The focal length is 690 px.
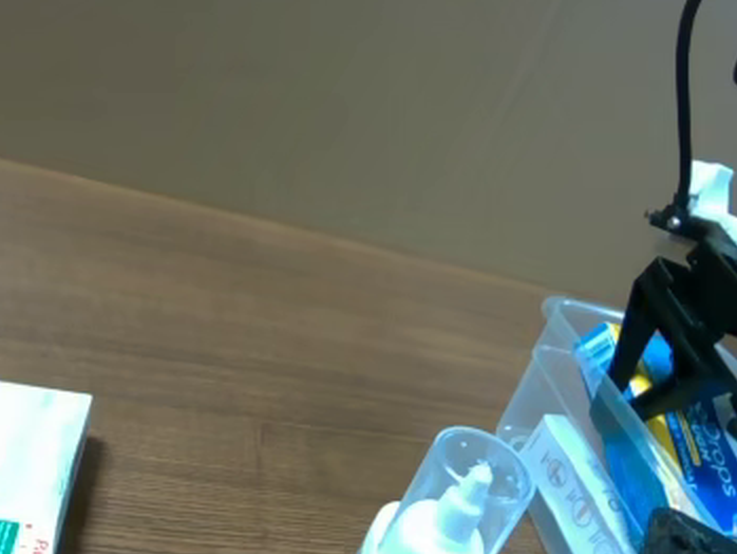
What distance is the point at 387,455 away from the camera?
396mm

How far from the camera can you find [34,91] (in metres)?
0.528

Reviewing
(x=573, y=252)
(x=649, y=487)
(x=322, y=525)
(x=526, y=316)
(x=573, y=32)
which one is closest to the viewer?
(x=649, y=487)

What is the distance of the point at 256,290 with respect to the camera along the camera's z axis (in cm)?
50.5

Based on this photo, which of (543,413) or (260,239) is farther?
(260,239)

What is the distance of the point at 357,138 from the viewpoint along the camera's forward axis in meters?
0.601

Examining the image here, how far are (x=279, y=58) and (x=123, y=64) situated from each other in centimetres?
12.4

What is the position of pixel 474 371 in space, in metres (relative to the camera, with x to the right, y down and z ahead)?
(0.078, 0.070, 0.518)

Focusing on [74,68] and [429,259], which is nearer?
[74,68]

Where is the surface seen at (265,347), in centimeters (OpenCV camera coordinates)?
(-6.8, 4.7, 44.5)

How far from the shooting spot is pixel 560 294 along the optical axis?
0.725m

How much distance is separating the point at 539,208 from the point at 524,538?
1.214 ft

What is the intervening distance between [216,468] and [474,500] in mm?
200

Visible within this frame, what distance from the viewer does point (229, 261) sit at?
1.739 ft

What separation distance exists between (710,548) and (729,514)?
28.3 cm

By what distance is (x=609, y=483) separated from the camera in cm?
33.0

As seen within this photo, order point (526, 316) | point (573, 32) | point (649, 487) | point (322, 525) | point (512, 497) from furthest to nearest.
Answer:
point (526, 316) > point (573, 32) > point (322, 525) > point (649, 487) > point (512, 497)

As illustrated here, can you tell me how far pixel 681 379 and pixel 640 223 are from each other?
1.358ft

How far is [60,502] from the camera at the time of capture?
0.250 meters

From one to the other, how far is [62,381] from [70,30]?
29.9cm

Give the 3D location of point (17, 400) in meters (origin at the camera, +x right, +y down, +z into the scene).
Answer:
(-0.155, 0.055, 0.289)

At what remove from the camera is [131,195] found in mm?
570

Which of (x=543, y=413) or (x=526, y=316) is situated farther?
(x=526, y=316)
